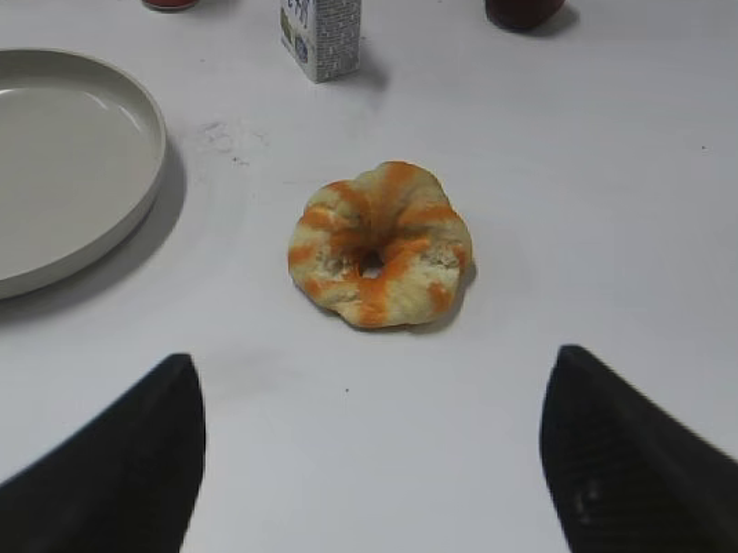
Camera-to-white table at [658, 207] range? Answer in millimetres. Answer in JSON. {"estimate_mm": 472}
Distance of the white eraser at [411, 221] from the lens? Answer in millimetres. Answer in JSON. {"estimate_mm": null}
